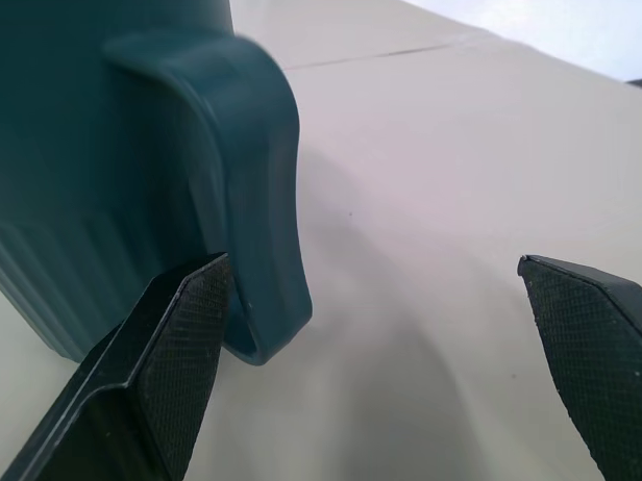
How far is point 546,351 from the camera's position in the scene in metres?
0.088

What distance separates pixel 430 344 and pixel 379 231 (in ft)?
0.163

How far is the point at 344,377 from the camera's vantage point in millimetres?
114

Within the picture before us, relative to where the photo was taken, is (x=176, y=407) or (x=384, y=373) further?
(x=384, y=373)

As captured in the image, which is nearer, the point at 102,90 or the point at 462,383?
the point at 102,90

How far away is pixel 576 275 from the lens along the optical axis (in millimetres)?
80

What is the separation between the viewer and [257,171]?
0.073 m

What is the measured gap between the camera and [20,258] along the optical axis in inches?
3.45

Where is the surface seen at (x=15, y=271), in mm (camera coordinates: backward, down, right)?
(-91, 7, -69)

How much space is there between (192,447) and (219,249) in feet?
0.134

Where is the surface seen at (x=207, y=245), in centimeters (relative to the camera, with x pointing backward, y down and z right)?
(-9.5, 0.1, -2.6)

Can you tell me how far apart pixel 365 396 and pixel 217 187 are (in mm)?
71

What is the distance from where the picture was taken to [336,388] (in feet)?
0.366

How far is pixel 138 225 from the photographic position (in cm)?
8.7

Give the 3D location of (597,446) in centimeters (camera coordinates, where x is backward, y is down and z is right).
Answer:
(-6.9, 3.5, 4.7)

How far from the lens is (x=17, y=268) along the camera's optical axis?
90mm

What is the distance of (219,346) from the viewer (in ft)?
0.268

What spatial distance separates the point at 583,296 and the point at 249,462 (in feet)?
0.263

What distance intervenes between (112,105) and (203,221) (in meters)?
0.032

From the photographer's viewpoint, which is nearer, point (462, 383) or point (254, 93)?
point (254, 93)

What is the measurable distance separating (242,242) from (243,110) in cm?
2.7
